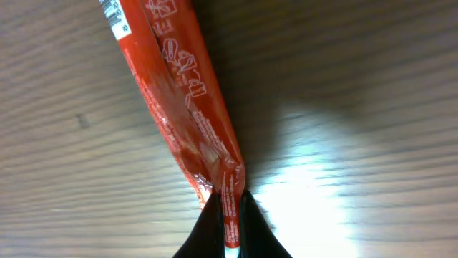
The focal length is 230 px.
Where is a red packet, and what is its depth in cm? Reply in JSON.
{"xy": [153, 24], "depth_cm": 6.5}
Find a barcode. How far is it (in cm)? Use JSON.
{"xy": [111, 16], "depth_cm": 6.6}
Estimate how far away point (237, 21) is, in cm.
7.4
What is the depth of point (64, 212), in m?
0.125
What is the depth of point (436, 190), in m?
0.087
